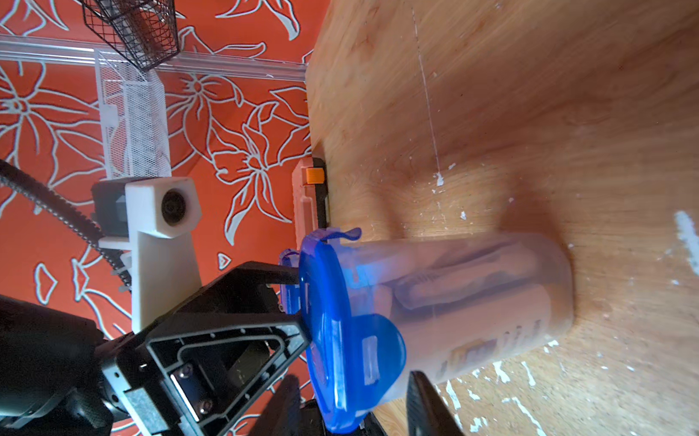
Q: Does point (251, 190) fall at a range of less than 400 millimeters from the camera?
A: No.
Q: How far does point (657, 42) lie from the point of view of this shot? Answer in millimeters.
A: Roughly 125 millimeters.
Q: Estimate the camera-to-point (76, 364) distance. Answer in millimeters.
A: Roughly 198 millimeters.
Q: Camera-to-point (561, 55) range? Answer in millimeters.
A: Roughly 164 millimeters.
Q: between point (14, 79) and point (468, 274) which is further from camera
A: Point (14, 79).
